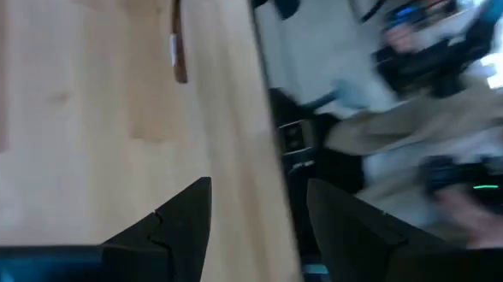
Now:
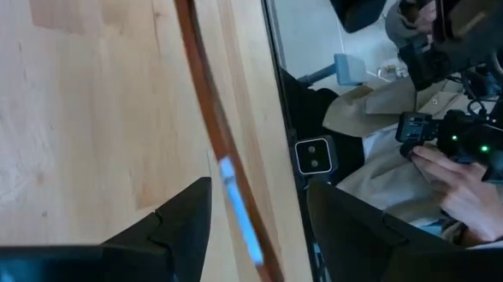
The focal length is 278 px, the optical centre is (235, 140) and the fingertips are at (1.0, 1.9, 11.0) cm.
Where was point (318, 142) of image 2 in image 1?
[297, 125]
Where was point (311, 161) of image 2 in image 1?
[292, 141]
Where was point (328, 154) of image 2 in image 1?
[302, 133]
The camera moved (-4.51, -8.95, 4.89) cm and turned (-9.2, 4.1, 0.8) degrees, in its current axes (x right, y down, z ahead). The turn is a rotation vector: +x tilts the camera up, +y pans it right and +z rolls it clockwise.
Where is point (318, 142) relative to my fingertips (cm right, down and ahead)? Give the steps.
In image 1: (297, 125)
Lens distortion: small
Without the rotation = (297, 125) rotated by (9.2, -4.1, -0.8) degrees = (277, 79)
Parallax in y = 79 - 142 = -63 px
Pixels from centre = 79 - 140 = -61 px
Depth = (focal length * move down - pixels from centre * move ahead) / parallax = (278 * (-8.95) - (-61) * 4.89) / (-63) = (-2488.1 - (-298.29)) / (-63) = -2189.81 / (-63) = 34.8 cm
Right of the camera = (x - centre x) * depth / focal length = (318 - 235) * 34.8 / 278 = 10.4 cm
Down from the camera = (y - centre y) * depth / focal length = (142 - 140) * 34.8 / 278 = 0.3 cm
From the fingertips = (right, down, depth) - fingertips = (10.4, 0.3, 34.8) - (1.0, 1.9, 11.0) = (9.4, -1.6, 23.8) cm
Would closing now pinch that exact spot? no
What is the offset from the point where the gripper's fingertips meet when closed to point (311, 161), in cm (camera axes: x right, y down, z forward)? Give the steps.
In image 1: (292, 141)
Lens distortion: small
Without the rotation = (292, 141) rotated by (9.2, -4.1, -0.8) degrees = (272, 96)
Parallax in y = 96 - 161 = -65 px
Pixels from centre = 96 - 140 = -44 px
Depth = (focal length * move down - pixels from centre * move ahead) / parallax = (278 * (-8.95) - (-44) * 4.89) / (-65) = (-2488.1 - (-215.16)) / (-65) = -2272.94 / (-65) = 35.0 cm
Right of the camera = (x - centre x) * depth / focal length = (311 - 235) * 35.0 / 278 = 9.6 cm
Down from the camera = (y - centre y) * depth / focal length = (161 - 140) * 35.0 / 278 = 2.6 cm
From the fingertips = (right, down, depth) - fingertips = (9.6, 2.6, 35.0) - (1.0, 1.9, 11.0) = (8.6, 0.7, 24.0) cm
Would closing now pinch that exact spot? no
